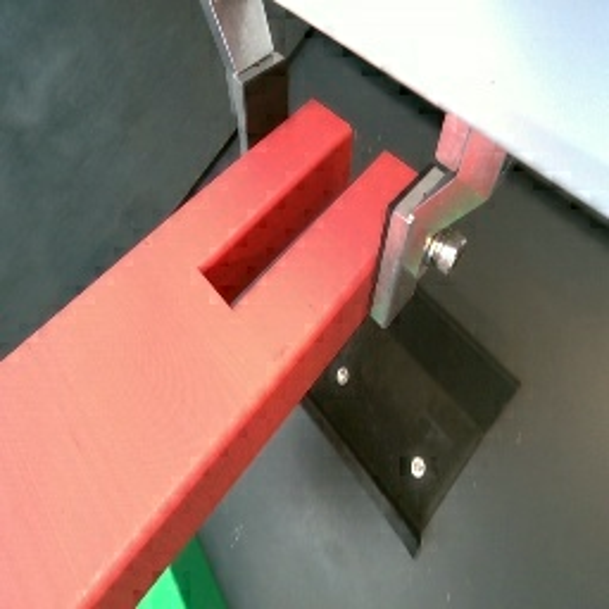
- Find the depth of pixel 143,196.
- 388 millimeters
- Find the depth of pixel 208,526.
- 314 millimeters
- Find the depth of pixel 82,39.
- 345 millimeters
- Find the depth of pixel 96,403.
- 103 millimeters
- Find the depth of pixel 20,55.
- 334 millimeters
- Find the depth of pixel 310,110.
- 161 millimeters
